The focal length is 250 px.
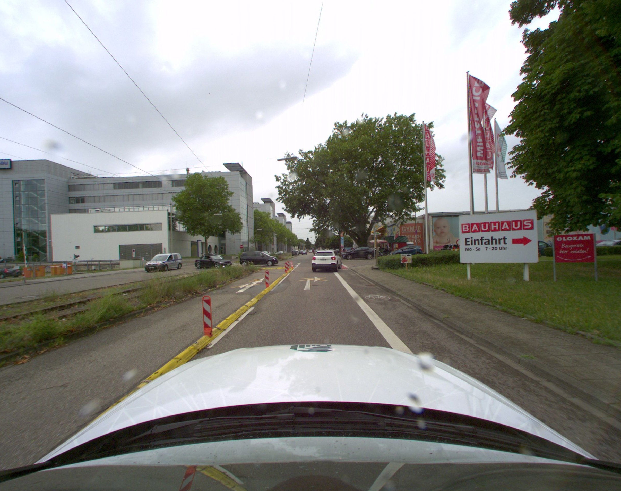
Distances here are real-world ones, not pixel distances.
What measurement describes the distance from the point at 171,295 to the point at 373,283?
8234 millimetres

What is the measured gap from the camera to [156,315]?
6.57 meters

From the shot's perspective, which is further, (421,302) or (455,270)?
(455,270)

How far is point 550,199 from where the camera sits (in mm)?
13007

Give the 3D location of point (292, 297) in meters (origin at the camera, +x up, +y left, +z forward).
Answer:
(-1.75, 0.62, 8.46)

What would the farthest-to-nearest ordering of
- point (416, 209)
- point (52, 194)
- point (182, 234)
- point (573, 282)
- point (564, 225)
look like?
point (52, 194) > point (182, 234) > point (416, 209) > point (564, 225) > point (573, 282)

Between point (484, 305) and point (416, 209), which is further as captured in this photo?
point (416, 209)

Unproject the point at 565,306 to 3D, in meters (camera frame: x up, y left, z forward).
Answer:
(-1.27, -5.41, 5.36)

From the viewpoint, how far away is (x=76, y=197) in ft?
244

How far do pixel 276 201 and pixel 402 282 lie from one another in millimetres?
31616

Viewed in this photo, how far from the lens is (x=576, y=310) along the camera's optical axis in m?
5.00

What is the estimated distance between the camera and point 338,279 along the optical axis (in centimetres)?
1341

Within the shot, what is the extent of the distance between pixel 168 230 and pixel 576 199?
2155 inches

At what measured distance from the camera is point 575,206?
10467 millimetres

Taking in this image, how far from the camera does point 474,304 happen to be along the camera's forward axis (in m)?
6.20

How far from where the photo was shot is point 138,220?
48651 millimetres

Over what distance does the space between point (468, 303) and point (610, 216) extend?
837 centimetres

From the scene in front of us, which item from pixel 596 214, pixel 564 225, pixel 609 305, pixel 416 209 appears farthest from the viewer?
pixel 416 209

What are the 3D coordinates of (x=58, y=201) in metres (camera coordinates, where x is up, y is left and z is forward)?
(12.37, 72.94, 71.42)

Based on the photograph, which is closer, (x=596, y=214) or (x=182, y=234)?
(x=596, y=214)

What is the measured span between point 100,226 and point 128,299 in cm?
5555

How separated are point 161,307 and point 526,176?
58.6 ft

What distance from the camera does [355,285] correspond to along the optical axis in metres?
11.0
